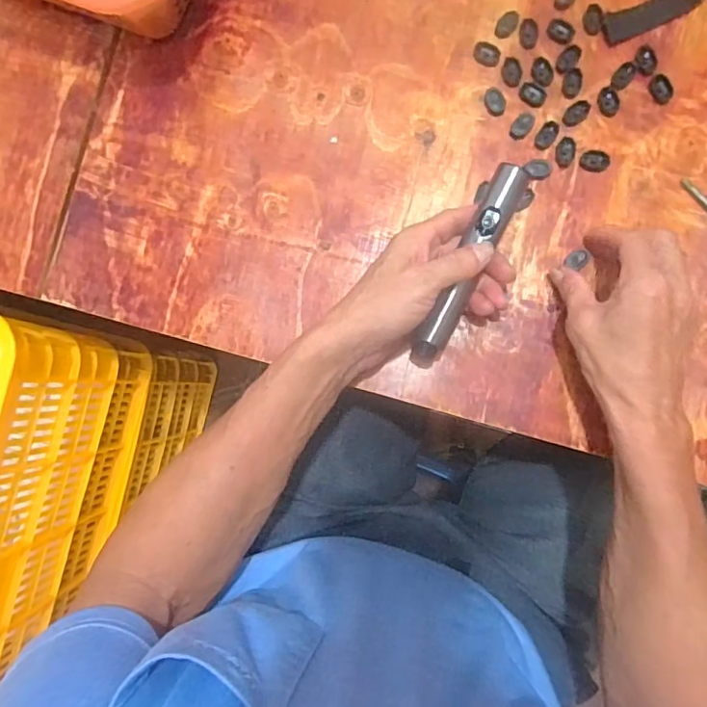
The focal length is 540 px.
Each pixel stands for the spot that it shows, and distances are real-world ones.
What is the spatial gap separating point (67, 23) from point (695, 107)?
1.756 ft

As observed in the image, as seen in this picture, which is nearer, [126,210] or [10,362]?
[126,210]

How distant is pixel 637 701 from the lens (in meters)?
0.361

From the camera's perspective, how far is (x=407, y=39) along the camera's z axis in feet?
1.504

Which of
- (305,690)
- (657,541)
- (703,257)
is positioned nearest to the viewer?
(305,690)

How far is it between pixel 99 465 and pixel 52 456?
14.4 cm

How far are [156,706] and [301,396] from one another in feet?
0.639

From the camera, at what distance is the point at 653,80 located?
1.430 ft

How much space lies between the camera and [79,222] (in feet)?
1.557

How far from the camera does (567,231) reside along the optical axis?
1.441ft

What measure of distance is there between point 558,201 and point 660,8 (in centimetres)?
17.8

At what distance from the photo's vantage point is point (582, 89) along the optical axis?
438 mm

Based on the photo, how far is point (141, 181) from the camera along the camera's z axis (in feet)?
1.549

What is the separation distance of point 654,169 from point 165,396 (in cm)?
76.2

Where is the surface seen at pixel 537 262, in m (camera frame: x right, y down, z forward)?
(0.148, -0.073, 0.438)

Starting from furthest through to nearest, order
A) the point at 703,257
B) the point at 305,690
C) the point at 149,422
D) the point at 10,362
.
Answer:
the point at 149,422 → the point at 10,362 → the point at 703,257 → the point at 305,690

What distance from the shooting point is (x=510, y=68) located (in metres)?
0.448

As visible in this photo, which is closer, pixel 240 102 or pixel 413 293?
pixel 413 293

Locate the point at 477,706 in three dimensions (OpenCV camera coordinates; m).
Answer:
(0.068, 0.193, 0.297)

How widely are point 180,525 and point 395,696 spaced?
173mm

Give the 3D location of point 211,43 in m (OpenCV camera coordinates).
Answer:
(-0.123, -0.268, 0.471)

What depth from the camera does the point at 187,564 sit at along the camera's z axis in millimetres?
369

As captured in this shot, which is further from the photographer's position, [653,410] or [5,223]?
[5,223]
